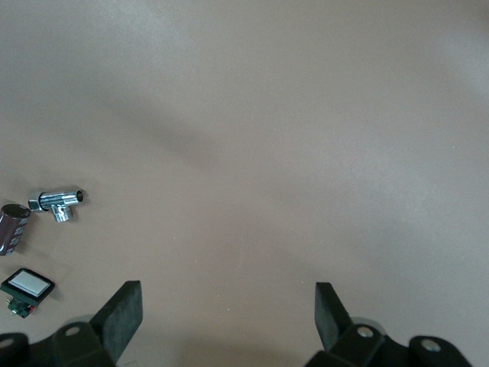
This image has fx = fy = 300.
How do I get my jaws over to the dark cylinder? Need all three directions.
[A] right by 27.5 cm, then up by 1.1 cm, then forward by 19.7 cm
[B] left by 27.5 cm, then up by 1.1 cm, then forward by 19.7 cm
B
In image terms, is the chrome fitting left of the end effector?
[A] No
[B] Yes
B
Distance from the jaw tips to the chrome fitting along the approach axis?
[A] 19.3 cm
[B] 9.3 cm
A
How far vertically does the chrome fitting sit from the gripper's forward line, in the gripper's own frame?
[A] up by 2.7 cm
[B] down by 2.7 cm
A
